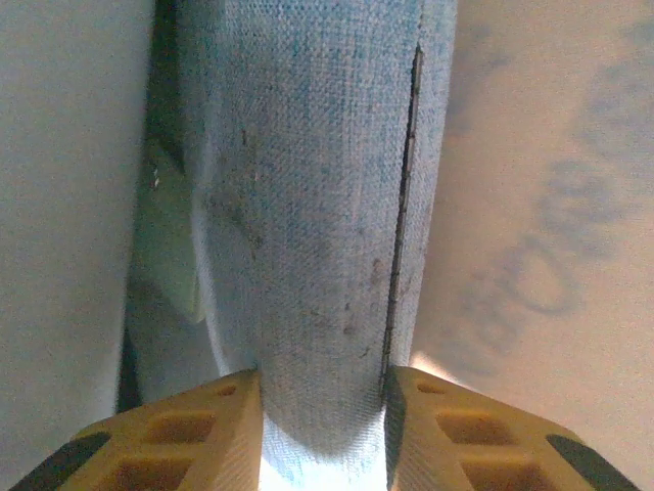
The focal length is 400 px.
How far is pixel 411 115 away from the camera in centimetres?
6.9

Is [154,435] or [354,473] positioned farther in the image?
[354,473]

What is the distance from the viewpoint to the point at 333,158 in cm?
6.8

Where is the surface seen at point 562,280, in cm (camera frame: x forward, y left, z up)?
(9.1, -5.4, -0.9)

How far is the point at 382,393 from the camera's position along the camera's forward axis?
0.09 m

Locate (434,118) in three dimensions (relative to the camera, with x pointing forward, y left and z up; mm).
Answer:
(73, -20, 23)

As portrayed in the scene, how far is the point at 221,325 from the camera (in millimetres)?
100

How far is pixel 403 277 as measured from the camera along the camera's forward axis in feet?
0.27

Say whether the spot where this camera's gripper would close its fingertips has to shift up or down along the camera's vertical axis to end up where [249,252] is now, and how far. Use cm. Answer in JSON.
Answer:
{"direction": "up", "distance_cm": 3.2}

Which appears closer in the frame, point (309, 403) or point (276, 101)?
point (276, 101)

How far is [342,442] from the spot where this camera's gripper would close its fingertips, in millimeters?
14

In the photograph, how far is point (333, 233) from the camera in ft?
0.24

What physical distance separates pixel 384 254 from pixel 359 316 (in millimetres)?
14

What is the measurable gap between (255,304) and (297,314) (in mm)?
10

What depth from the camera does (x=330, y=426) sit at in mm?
92

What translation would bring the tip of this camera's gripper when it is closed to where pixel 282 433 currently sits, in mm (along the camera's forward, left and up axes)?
(1, 11, -11)

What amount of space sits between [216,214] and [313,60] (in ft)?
0.12

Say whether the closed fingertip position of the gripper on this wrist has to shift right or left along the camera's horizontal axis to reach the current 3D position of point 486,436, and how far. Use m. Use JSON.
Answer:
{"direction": "right", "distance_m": 0.028}

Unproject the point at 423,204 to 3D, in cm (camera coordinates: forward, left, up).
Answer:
(8.0, -2.0, 0.8)

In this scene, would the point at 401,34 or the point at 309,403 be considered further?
the point at 309,403

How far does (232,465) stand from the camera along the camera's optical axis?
62 mm

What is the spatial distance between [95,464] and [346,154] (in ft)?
0.20

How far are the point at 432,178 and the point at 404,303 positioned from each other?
27 millimetres

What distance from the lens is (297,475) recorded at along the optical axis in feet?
0.34
